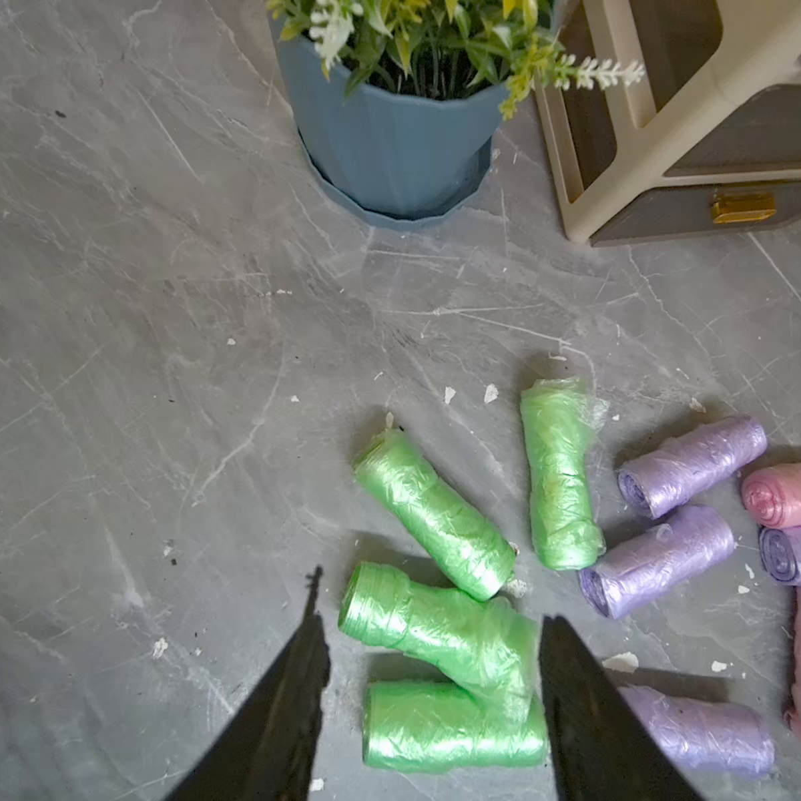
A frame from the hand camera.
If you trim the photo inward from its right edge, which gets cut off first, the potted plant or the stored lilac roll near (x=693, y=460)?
the stored lilac roll
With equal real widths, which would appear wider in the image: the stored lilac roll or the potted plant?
the potted plant
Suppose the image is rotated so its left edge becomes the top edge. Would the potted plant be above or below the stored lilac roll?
above
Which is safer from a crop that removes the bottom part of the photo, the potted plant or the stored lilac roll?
the potted plant
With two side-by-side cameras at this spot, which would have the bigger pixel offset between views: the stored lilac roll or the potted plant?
the potted plant
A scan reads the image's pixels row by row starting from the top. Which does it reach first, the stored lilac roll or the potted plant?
the potted plant
